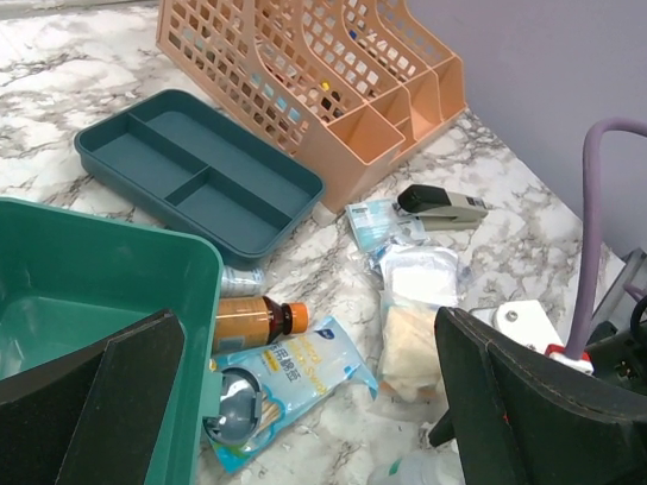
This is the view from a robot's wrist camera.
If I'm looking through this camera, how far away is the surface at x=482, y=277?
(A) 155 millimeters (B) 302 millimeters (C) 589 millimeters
C
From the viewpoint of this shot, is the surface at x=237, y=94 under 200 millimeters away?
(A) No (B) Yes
A
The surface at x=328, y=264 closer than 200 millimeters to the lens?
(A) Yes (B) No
B
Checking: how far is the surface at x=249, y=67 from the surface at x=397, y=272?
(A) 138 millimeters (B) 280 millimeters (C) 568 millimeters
B
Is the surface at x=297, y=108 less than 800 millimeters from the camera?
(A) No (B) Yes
B
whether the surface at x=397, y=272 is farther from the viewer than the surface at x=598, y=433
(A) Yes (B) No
A
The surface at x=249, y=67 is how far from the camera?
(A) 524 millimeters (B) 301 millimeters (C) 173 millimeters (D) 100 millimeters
A
